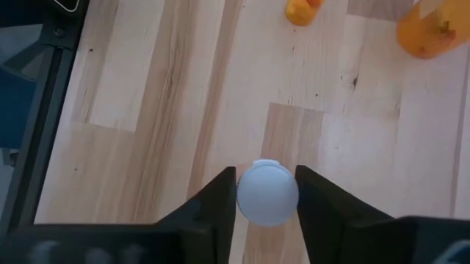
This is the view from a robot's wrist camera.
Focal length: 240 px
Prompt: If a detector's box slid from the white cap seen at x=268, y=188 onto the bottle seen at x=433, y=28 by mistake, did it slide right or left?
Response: right

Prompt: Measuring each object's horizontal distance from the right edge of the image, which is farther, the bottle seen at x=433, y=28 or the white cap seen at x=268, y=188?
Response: the white cap

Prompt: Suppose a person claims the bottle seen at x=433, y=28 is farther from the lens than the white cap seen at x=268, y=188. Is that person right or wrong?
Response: right

